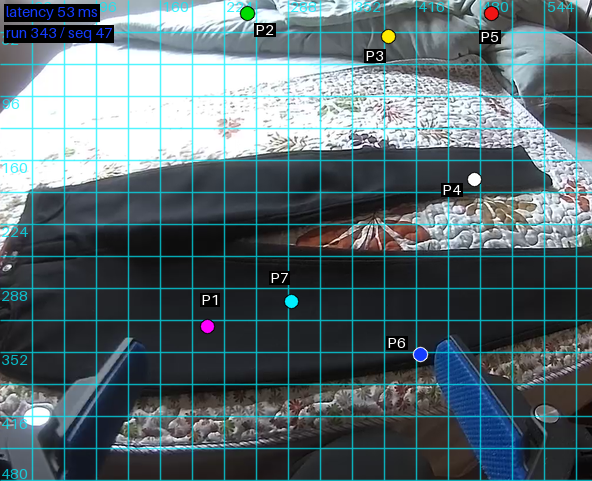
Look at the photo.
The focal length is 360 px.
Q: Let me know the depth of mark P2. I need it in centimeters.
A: 113
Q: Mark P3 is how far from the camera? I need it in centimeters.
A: 84
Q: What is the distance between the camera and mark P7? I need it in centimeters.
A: 38
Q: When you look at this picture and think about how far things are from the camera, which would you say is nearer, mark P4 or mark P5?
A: mark P4
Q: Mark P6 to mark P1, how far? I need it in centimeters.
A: 22
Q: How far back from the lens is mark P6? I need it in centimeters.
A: 33
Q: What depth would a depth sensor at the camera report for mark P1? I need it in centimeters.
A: 36
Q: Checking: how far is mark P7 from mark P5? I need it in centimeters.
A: 97
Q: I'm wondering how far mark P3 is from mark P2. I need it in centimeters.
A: 59
